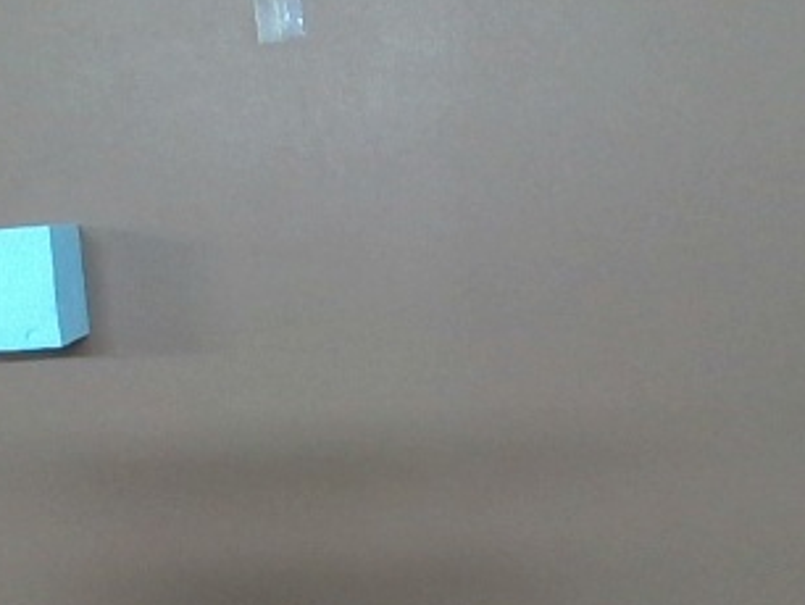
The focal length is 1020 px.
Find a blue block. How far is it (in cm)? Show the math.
Location: (6, 282)
Edges: (3, 229), (13, 350)
Size in pixels = sqrt((13 - 3)**2 + (350 - 229)**2) = 121 px
Real size ~ 5.9 cm
Depth = focal length * real size / size in pixels = 1020 * 5.9 / 121 = 49.7 cm
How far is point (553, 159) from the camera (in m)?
0.531
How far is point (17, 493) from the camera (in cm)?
57.6
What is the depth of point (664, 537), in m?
0.572
